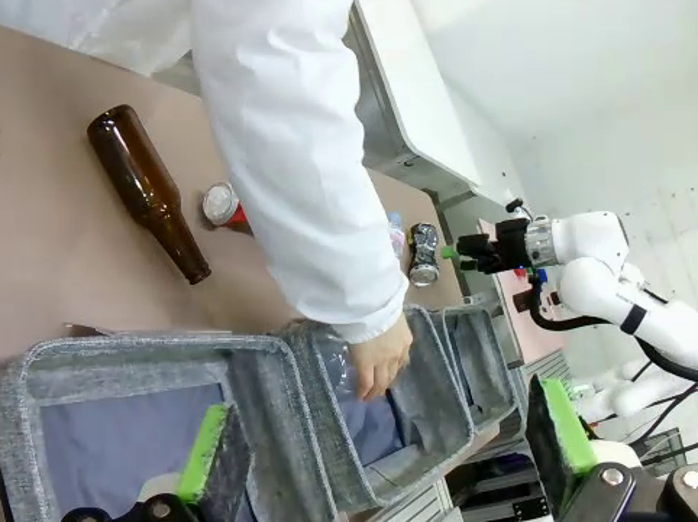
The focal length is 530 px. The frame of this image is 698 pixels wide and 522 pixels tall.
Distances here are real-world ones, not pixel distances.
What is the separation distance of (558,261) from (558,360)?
71.96 inches

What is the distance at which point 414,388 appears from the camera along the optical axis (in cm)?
77.8

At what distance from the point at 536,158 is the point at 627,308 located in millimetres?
2955

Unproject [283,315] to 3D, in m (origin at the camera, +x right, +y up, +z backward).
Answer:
(-0.083, -0.069, -0.655)

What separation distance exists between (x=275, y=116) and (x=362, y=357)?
0.27 meters

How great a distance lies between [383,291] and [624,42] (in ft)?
8.57

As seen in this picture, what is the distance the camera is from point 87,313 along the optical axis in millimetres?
424

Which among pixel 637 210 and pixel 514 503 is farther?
pixel 637 210

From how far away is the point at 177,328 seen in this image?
507 mm

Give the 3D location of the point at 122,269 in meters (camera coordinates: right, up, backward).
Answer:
(-0.217, -0.008, -0.472)

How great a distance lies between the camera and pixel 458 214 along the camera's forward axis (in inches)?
140.93

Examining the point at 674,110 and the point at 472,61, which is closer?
the point at 472,61

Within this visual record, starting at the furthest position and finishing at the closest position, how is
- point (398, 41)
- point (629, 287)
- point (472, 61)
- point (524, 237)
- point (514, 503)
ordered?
point (472, 61) > point (514, 503) > point (398, 41) > point (524, 237) > point (629, 287)

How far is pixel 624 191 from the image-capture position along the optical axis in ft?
10.38

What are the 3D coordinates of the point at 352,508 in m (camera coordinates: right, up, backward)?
(0.003, -0.259, -0.510)

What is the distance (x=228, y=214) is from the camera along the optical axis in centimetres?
57.9

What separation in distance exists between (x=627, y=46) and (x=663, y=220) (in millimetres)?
1234

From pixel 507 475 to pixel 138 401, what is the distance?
233.8cm

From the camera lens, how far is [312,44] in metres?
0.38

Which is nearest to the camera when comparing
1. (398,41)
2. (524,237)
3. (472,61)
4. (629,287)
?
(629,287)

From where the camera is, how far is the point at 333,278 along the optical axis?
45.9 centimetres

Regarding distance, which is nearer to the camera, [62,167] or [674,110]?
[62,167]

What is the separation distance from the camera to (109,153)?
46.7 centimetres
